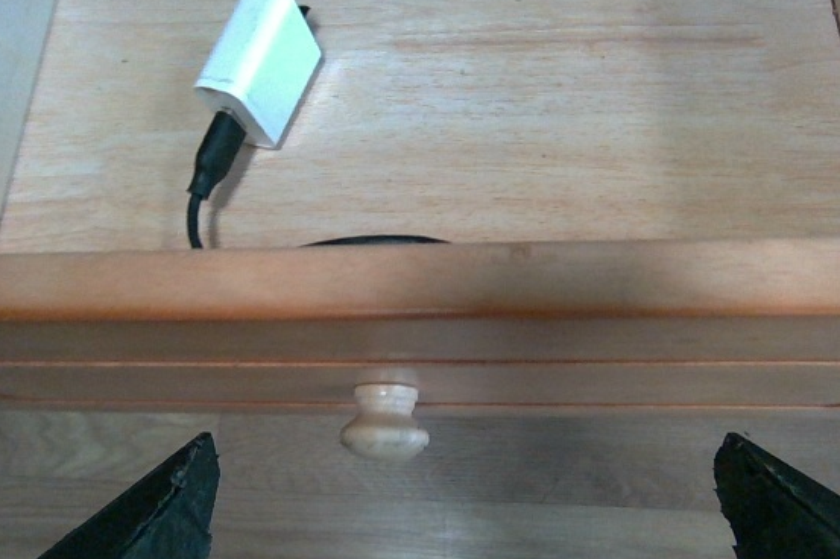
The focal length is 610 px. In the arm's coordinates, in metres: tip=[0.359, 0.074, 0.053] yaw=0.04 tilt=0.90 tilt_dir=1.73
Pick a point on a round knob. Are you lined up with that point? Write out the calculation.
Round knob: pixel (385, 420)
Going straight down, the gripper lands at: (486, 524)
Gap right in the picture ≈ -0.020 m
Gap up in the picture ≈ 0.015 m
Picture right, in the arm's axes = (cos(yaw), sin(yaw)) = (cos(0.04), sin(0.04)) = (0.999, 0.040)
Picture up, in the arm's axes = (-sin(yaw), cos(yaw)) = (-0.040, 0.999)
Move = gap right × picture right + gap up × picture up = -0.020 × (0.999, 0.040) + 0.015 × (-0.040, 0.999) = (-0.021, 0.014) m
Goal = tip + move = (0.359, 0.074) + (-0.021, 0.014) = (0.338, 0.088) m
Length of the move = √((-0.021)² + 0.014²) = 0.025 m
Lined up (within 0.02 m)? 0.025 ≥ 0.02, so no
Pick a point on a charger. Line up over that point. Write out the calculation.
Charger: pixel (260, 64)
Going straight down, the gripper lands at: (486, 524)
Gap right in the picture ≈ -0.069 m
Gap up in the picture ≈ 0.142 m
Picture right, in the arm's axes = (cos(yaw), sin(yaw)) = (cos(0.04), sin(0.04)) = (0.999, 0.040)
Picture up, in the arm's axes = (-sin(yaw), cos(yaw)) = (-0.040, 0.999)
Move = gap right × picture right + gap up × picture up = -0.069 × (0.999, 0.040) + 0.142 × (-0.040, 0.999) = (-0.075, 0.139) m
Goal = tip + move = (0.359, 0.074) + (-0.075, 0.139) = (0.284, 0.213) m
Length of the move = √((-0.075)² + 0.139²) = 0.158 m
Already lined up (within 0.02 m)? 0.158 ≥ 0.02, so no
